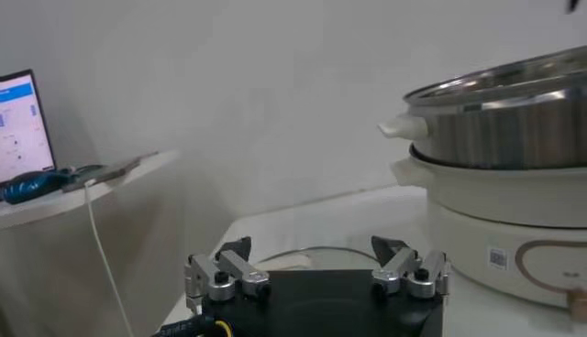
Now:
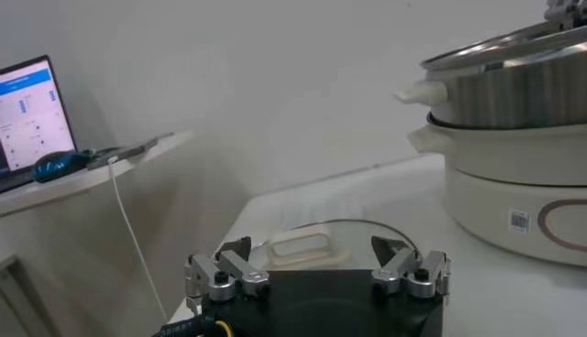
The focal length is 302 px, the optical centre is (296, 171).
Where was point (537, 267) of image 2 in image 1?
[515, 306]
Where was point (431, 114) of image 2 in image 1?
[413, 146]
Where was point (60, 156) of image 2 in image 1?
[35, 176]
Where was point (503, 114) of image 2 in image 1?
[482, 153]
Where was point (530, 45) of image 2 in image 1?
[506, 90]
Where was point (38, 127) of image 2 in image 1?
[16, 142]
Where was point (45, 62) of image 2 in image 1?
[28, 76]
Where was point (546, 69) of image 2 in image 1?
[521, 114]
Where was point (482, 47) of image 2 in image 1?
[462, 81]
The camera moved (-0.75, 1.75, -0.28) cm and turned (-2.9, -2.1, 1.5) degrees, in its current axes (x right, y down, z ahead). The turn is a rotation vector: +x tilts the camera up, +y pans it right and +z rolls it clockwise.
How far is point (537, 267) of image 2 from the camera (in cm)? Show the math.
In image 1: (515, 306)
Lens distortion: small
Corrected for the turn = (515, 306) rotated by (2.9, 2.1, -1.5) degrees = (531, 286)
Disparity in y = 286 - 267 = 19 px
Pixels from centre = 286 - 171 = 115 px
Depth = (focal length × move down - pixels from centre × move ahead) / disparity = (302 × 1.75 - 115 × (-0.28)) / 19 = (528.5 - (-32.2)) / 19 = 560.7 / 19 = 29.5 cm
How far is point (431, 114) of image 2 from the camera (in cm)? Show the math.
In image 1: (413, 146)
Lens distortion: small
Corrected for the turn = (413, 146) rotated by (2.9, 2.1, -1.5) degrees = (426, 127)
Disparity in y = 127 - 114 = 13 px
Pixels from centre = 127 - 171 = -44 px
Depth = (focal length × move down - pixels from centre × move ahead) / disparity = (302 × 1.75 - (-44) × (-0.28)) / 13 = (528.5 - 12.32) / 13 = 516.18 / 13 = 39.7 cm
